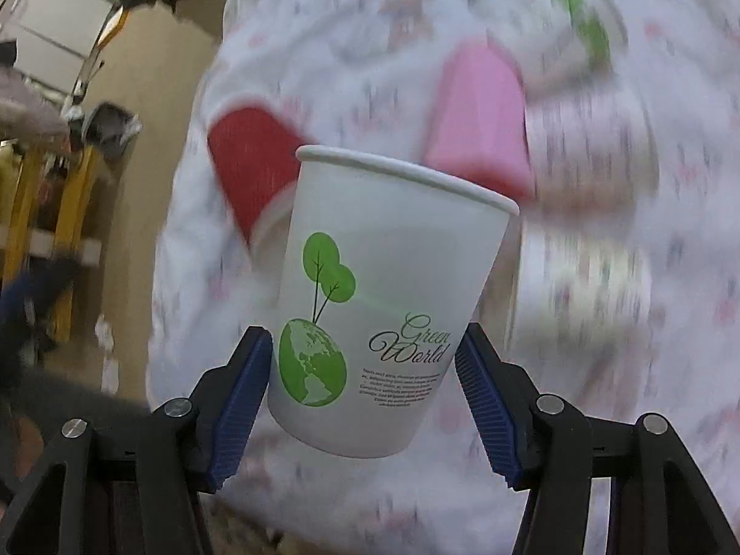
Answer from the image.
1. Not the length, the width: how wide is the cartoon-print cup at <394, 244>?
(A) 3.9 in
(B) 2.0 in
B
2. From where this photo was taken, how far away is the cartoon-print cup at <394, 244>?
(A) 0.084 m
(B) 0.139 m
A
